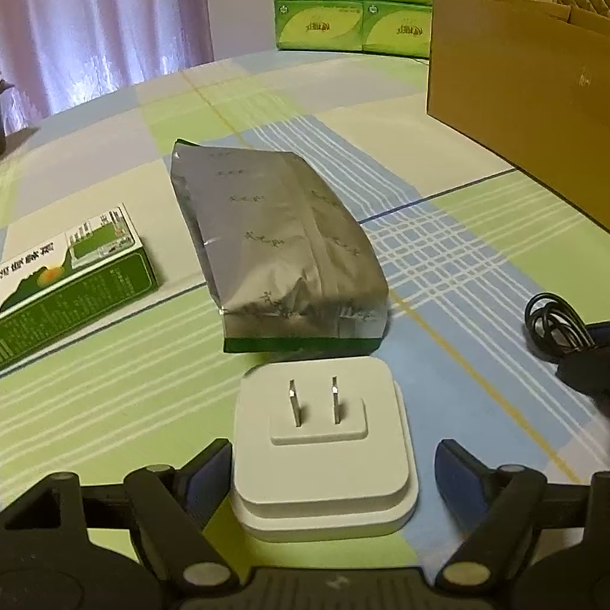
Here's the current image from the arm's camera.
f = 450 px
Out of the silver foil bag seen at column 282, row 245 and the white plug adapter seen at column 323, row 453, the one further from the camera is the silver foil bag.
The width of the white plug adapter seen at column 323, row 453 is 5.8 cm.
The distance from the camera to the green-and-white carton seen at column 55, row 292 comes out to 18.9 cm.
